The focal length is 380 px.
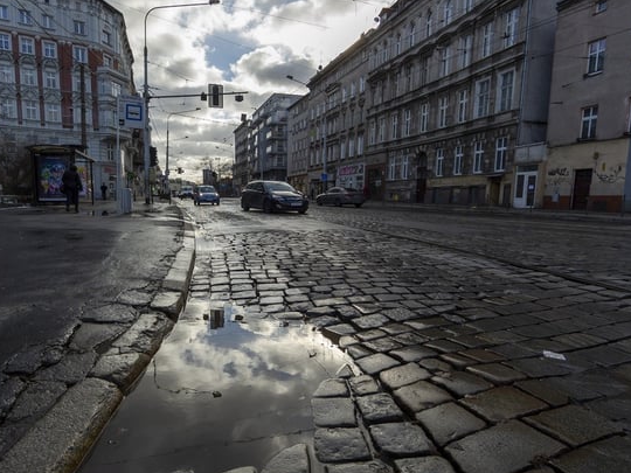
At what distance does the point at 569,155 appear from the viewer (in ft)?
75.6

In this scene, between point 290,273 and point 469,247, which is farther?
point 469,247

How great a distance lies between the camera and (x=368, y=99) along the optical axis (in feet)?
134

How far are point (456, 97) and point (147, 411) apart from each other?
3152 centimetres

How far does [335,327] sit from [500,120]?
26.4 meters

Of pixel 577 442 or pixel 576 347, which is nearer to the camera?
pixel 577 442

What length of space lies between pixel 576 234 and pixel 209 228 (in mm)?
10188

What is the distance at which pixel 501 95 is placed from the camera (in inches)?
1013

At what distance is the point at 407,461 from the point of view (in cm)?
173

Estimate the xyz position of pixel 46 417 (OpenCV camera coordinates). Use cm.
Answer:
(-127, 85, 169)

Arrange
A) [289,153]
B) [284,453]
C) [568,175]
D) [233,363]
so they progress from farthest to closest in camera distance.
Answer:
[289,153], [568,175], [233,363], [284,453]

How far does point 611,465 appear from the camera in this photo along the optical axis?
1774 millimetres

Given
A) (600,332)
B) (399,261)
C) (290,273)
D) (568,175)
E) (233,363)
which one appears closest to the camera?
(233,363)

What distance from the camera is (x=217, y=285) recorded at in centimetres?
468

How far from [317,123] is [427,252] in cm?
4946

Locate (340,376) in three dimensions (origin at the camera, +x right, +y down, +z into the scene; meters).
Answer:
(0.14, 0.89, 2.52)

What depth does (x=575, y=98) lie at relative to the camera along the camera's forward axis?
897 inches

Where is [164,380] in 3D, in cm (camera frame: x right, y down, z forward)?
(-97, 91, 236)

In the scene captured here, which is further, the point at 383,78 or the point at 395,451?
the point at 383,78

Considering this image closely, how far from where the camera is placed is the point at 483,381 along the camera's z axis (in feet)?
8.06

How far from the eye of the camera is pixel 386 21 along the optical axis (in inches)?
1504

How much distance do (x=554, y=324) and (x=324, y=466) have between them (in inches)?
108

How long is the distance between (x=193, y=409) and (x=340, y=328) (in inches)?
60.0
